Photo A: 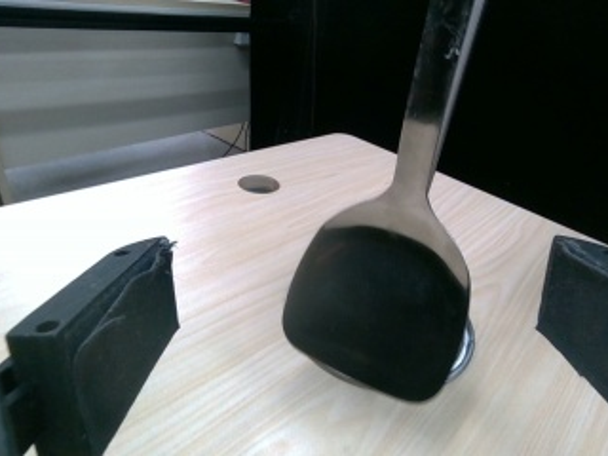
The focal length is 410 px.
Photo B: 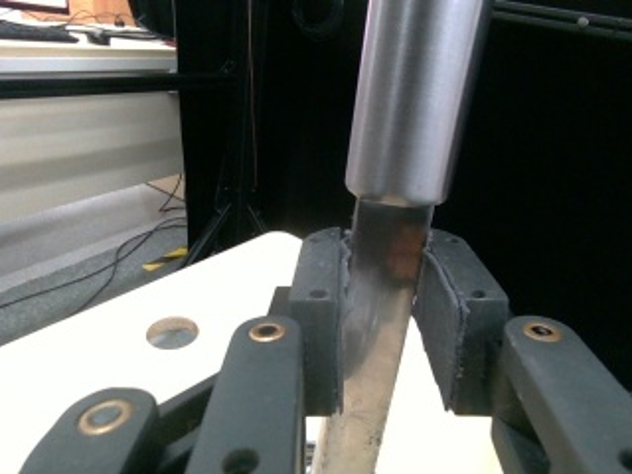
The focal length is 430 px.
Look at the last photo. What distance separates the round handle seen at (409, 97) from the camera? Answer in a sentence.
The camera is separated from the round handle seen at (409, 97) by 0.08 m.
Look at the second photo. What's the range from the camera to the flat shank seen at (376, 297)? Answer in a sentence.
From the lens, the flat shank seen at (376, 297) is about 0.10 m away.
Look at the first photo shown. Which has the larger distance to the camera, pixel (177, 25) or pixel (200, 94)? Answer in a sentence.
Between pixel (177, 25) and pixel (200, 94), the greater distance from the camera belongs to pixel (200, 94).
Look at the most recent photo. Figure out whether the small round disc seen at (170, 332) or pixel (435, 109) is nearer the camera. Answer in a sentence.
Checking pixel (435, 109) against the small round disc seen at (170, 332), the one with less depth is pixel (435, 109).
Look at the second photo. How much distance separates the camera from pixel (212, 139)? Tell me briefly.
The camera is separated from pixel (212, 139) by 1.37 m.
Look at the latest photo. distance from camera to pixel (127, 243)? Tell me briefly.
The distance from the camera to pixel (127, 243) is 1.80 m.
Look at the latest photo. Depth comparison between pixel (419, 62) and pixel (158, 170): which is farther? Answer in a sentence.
Comparing pixel (419, 62) with pixel (158, 170), the object at greater depth is pixel (158, 170).
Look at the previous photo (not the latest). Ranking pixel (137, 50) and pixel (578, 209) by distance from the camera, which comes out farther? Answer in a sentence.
Between pixel (137, 50) and pixel (578, 209), the more distant from the lens is pixel (137, 50).
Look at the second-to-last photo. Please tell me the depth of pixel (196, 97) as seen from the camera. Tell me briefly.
The camera sees pixel (196, 97) at a depth of 1.68 m.
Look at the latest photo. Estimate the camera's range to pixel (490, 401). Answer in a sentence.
As far as I can tell, pixel (490, 401) is 0.08 m from the camera.
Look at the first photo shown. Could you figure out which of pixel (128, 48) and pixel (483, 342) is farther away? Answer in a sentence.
Measured from the camera, the farther of pixel (128, 48) and pixel (483, 342) is pixel (128, 48).
